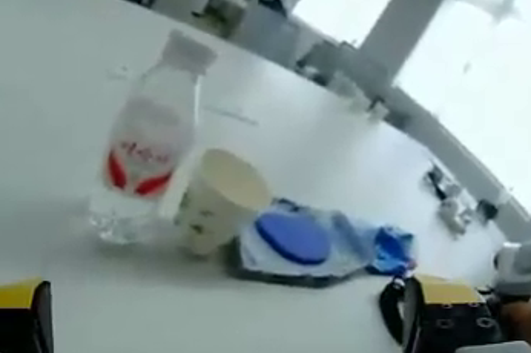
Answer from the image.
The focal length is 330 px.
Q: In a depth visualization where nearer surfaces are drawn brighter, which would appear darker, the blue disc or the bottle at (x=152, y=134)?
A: the blue disc
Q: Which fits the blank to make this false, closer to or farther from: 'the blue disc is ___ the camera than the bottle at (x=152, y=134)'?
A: closer to
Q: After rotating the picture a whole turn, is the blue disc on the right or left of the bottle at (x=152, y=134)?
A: right
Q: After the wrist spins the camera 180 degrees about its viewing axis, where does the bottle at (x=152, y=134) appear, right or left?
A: right
